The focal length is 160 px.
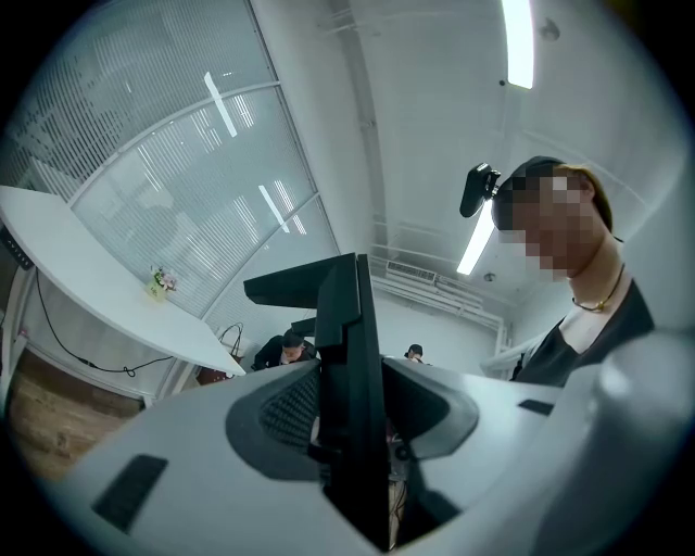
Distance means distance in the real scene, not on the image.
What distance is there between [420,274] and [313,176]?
2187 mm

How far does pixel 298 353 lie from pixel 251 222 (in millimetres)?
1133

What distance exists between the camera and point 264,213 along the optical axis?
3.868 feet

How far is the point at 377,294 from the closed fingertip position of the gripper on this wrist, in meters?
3.272

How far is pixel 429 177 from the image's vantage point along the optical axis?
1.796m

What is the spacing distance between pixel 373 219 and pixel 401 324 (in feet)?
6.602

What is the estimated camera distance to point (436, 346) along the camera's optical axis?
260.5cm

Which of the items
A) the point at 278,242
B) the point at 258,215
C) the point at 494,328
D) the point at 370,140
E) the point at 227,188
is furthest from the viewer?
the point at 494,328

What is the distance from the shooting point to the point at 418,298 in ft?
9.219

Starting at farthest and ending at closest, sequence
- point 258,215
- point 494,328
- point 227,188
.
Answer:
point 494,328 → point 258,215 → point 227,188

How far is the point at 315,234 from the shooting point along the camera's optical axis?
5.834 ft

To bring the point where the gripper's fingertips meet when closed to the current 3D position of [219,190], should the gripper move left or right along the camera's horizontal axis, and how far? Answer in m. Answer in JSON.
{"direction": "left", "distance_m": 0.828}

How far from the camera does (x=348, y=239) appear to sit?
237.2 cm

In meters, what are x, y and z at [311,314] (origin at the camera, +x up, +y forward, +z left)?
(-0.478, 2.119, 0.471)

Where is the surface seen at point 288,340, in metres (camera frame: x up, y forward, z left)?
(-0.512, 1.264, 0.480)

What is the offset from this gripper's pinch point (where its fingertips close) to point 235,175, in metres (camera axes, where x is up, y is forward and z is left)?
(0.754, 0.769, 0.763)

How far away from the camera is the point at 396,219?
2577 mm

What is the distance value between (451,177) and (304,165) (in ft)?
5.686

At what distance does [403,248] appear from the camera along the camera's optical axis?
301.0 cm

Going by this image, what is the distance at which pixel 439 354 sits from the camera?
8.255 feet

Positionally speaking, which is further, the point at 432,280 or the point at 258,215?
the point at 432,280

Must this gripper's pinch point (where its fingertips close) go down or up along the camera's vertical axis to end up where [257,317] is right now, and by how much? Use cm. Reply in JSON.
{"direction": "down", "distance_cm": 30.8}

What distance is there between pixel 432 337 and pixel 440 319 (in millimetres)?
410

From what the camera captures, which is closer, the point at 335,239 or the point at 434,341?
the point at 335,239

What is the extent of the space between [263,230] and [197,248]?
0.522 metres

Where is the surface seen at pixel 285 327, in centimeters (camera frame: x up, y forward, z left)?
(-55.1, 174.0, 69.1)

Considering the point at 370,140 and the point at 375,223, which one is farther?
the point at 375,223
